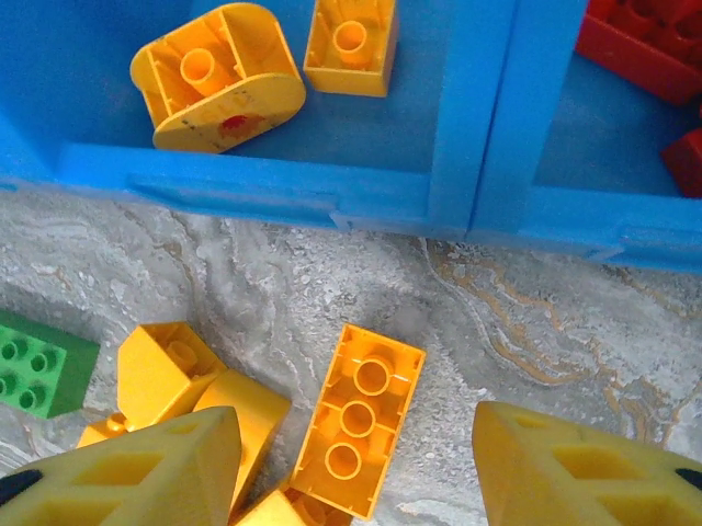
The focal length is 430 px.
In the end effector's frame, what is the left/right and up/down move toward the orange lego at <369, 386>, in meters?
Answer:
0.005 right, then 0.037 down
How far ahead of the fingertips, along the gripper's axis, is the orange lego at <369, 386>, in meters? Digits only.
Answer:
0.054
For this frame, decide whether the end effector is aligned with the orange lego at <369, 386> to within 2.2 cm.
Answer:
no
